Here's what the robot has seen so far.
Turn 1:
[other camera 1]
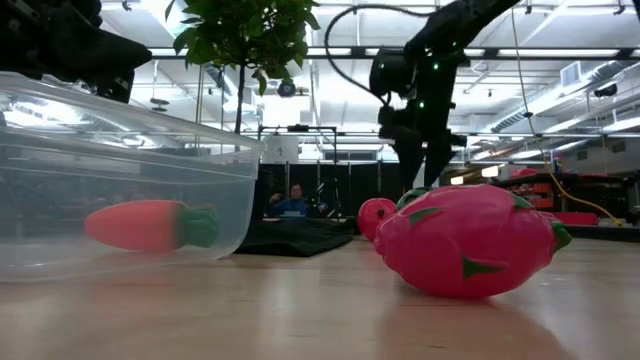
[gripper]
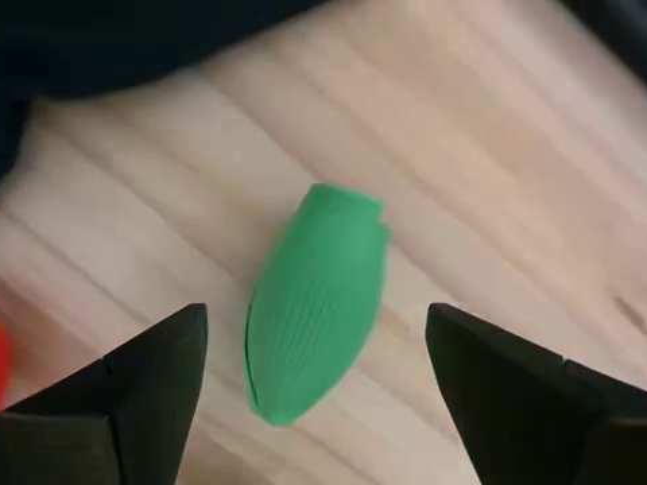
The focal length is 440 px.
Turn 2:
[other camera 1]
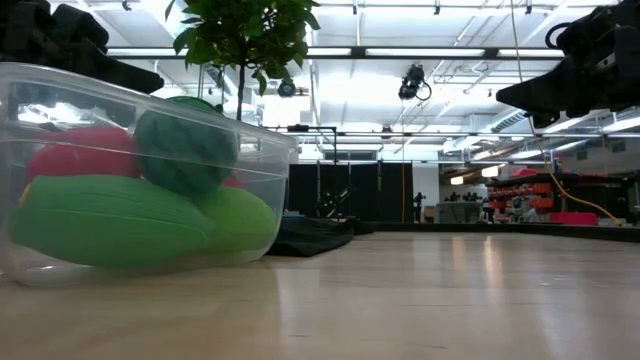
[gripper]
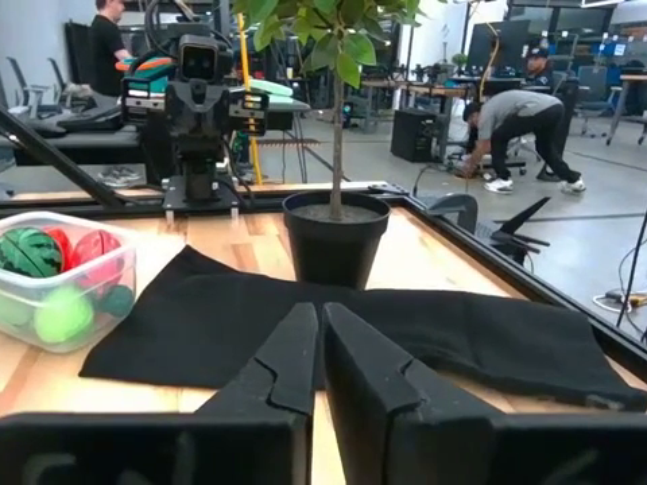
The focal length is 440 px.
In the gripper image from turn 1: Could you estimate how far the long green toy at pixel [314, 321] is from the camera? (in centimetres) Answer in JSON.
{"value_cm": 14.3}

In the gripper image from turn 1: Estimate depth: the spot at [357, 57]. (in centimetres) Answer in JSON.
{"value_cm": 18.6}

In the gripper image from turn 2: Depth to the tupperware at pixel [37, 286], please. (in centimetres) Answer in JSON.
{"value_cm": 33.3}

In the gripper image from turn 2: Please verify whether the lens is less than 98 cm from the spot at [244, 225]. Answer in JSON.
{"value": true}

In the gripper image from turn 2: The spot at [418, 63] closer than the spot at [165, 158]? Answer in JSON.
{"value": false}

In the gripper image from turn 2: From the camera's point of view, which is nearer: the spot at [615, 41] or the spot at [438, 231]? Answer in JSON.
{"value": "spot at [438, 231]"}

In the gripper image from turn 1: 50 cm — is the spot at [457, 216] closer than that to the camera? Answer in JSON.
{"value": true}

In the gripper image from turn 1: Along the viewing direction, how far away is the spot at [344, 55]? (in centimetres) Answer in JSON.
{"value_cm": 18.5}

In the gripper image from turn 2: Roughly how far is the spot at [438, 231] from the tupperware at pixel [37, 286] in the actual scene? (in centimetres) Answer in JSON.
{"value_cm": 56.1}

